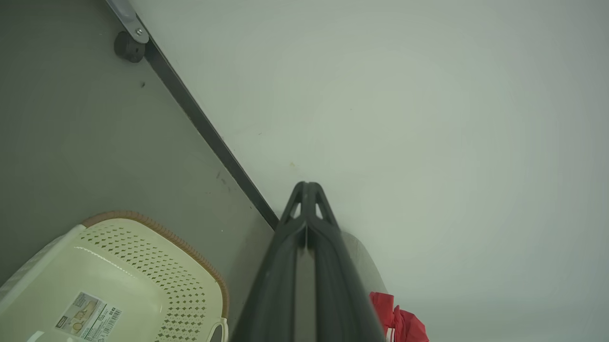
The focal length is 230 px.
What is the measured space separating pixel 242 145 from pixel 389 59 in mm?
429

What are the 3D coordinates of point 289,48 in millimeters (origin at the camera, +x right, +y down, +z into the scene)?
(-36, -285, 492)

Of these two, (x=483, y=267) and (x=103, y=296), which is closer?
(x=103, y=296)

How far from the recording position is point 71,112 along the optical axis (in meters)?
0.388

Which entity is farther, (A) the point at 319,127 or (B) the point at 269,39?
(A) the point at 319,127

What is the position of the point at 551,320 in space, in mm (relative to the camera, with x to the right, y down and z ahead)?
(1026, 590, 893)

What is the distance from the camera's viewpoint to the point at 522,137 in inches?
20.11

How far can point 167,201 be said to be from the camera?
0.525 metres

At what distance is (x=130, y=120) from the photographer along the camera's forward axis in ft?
1.595

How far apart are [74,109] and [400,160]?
0.709 metres

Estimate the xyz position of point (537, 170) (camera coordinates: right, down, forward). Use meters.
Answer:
(0.571, -0.026, 0.545)

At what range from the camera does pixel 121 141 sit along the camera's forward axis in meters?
0.461

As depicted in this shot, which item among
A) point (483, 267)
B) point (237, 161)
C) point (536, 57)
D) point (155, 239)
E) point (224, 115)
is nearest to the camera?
point (155, 239)

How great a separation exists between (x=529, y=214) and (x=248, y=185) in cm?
82.8

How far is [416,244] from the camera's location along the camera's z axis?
78.8cm

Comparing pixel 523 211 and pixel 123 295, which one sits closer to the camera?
pixel 123 295

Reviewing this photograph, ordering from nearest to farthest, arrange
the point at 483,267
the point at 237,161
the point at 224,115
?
the point at 224,115 < the point at 237,161 < the point at 483,267

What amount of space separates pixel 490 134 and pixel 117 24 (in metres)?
0.890

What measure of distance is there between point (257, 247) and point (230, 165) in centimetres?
29.1

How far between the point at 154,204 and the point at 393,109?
1.899 feet

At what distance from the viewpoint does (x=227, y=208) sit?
2.280 ft

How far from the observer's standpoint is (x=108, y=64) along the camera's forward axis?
46.3 cm

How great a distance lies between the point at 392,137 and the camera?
57.7cm
